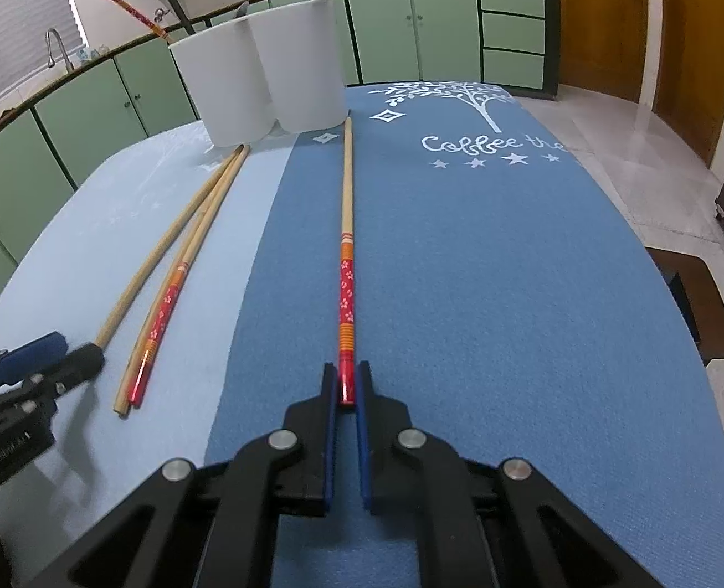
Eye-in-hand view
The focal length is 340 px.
Q1. Which is closer to where the photo was taken from, pixel x=348, y=417 or pixel x=298, y=145?
A1. pixel x=348, y=417

Q2. Identify whichever of pixel x=334, y=210 and pixel x=555, y=429 lies farther from the camera.
A2. pixel x=334, y=210

Q3. Given pixel x=487, y=311 and pixel x=569, y=106, return the one farther from the camera.
A3. pixel x=569, y=106

Q4. Find the distance between pixel x=529, y=388 and the camera. Round it.
A4. 0.11 meters

Q5. Measure how far pixel x=348, y=417 and pixel x=334, y=210 are from each other. Round it.
A5. 0.12 meters

Q6. Checking: how far is pixel x=487, y=311 from pixel x=569, y=106? Round it.
A6. 2.14 meters

